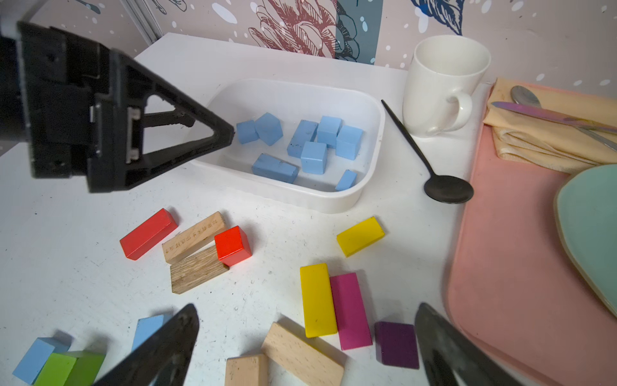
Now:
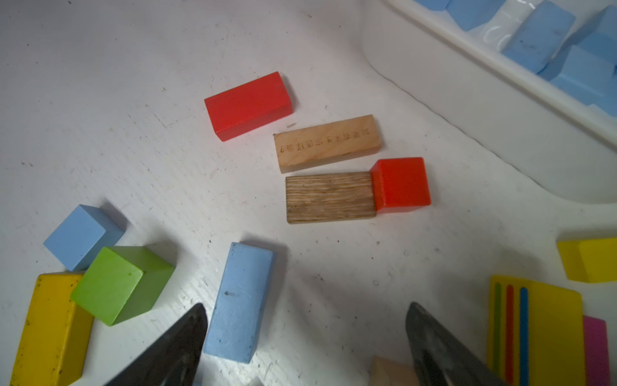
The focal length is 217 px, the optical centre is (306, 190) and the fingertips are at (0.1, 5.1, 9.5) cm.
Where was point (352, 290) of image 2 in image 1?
[221, 319]
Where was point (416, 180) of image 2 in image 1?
[234, 239]
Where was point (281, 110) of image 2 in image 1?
[168, 227]
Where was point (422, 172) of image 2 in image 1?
[237, 233]
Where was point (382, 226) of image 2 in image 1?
[236, 272]
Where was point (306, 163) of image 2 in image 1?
[182, 253]
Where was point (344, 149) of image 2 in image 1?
[203, 236]
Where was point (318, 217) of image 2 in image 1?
[190, 282]
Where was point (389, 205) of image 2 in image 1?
[221, 258]
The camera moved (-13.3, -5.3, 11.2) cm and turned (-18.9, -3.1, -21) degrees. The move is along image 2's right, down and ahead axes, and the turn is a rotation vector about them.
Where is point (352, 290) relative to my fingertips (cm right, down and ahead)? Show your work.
Same point in image 1: (221, 319)
Lens distortion: small
Without the rotation = (221, 319) rotated by (18.9, 3.1, 21) degrees = (219, 204)
Shift in x = 219 - 352 = -133 px
Pixels from centre = 219 - 306 = -87 px
Depth = (focal length × move right - pixels from centre × move ahead) / shift = (217 × (-13.3) - (-87) × 11.2) / (-133) = (-2886.1 - (-974.4)) / (-133) = -1911.7 / (-133) = 14.4 cm
Right of the camera ≈ 3.0 cm
Down from the camera ≈ 6.2 cm
From the fingertips = (right, down, depth) - fingertips = (3.0, 6.2, 14.4) - (0.1, 5.1, 9.5) = (2.9, 1.1, 4.9) cm
If I closed now, would that point be between the fingertips? no
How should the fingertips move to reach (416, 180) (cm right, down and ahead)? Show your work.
Same point in image 1: (234, 239)
Lens distortion: small
Without the rotation = (234, 239) rotated by (18.9, 3.1, 21) degrees = (247, 141)
Shift in x = 247 - 416 = -169 px
Pixels from centre = 247 - 306 = -59 px
Depth = (focal length × move right - pixels from centre × move ahead) / shift = (217 × (-13.3) - (-59) × 11.2) / (-169) = (-2886.1 - (-660.8)) / (-169) = -2225.3 / (-169) = 13.2 cm
Right of the camera = (x - centre x) × depth / focal length = (416 - 306) × 13.2 / 217 = 6.7 cm
Down from the camera = (y - centre y) × depth / focal length = (180 - 190) × 13.2 / 217 = -0.6 cm
From the fingertips = (right, down, depth) - fingertips = (6.7, -0.6, 13.2) - (0.1, 5.1, 9.5) = (6.6, -5.7, 3.7) cm
If I closed now, would that point be between the fingertips? no
